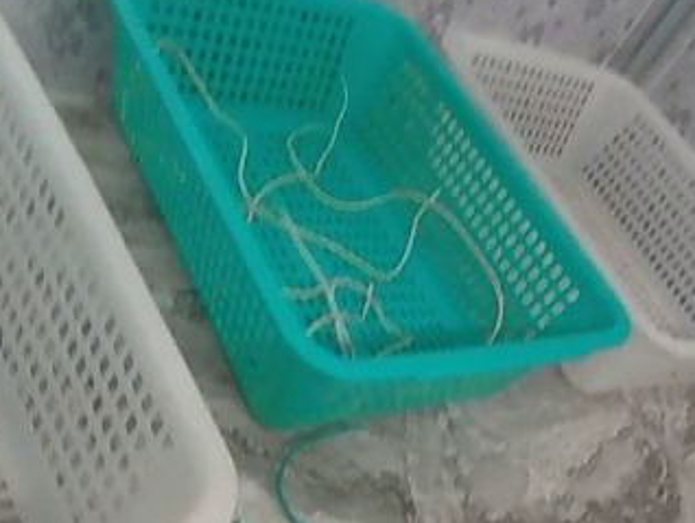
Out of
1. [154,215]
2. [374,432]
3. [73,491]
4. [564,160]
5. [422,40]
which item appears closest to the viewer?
[73,491]

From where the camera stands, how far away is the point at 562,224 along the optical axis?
1.915ft

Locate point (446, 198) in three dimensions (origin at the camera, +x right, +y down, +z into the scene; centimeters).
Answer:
(7.6, -4.7, 65.3)

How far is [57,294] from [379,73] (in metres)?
0.39

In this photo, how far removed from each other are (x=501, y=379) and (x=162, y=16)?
1.101ft

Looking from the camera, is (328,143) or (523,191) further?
(328,143)

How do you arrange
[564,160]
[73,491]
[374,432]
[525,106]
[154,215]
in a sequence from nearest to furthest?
[73,491] → [374,432] → [154,215] → [525,106] → [564,160]

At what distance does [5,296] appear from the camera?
427 mm

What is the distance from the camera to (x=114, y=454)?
0.36 m

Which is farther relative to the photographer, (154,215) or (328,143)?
(328,143)

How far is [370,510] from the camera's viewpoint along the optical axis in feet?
1.56

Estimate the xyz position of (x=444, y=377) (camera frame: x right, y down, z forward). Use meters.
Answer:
(0.049, 0.059, 0.428)

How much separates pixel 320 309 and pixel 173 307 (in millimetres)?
100

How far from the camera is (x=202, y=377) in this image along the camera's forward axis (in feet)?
1.62

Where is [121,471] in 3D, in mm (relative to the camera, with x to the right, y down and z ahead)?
(-94, 88, 358)

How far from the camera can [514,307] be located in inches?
23.60

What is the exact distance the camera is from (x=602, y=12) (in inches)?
32.79

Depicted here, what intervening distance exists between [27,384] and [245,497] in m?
0.12

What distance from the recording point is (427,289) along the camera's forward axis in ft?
2.09

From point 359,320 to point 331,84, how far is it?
9.10 inches

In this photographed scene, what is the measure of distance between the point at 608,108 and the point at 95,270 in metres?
0.62

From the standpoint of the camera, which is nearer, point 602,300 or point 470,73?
point 602,300

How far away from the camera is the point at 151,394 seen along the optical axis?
34.9 centimetres
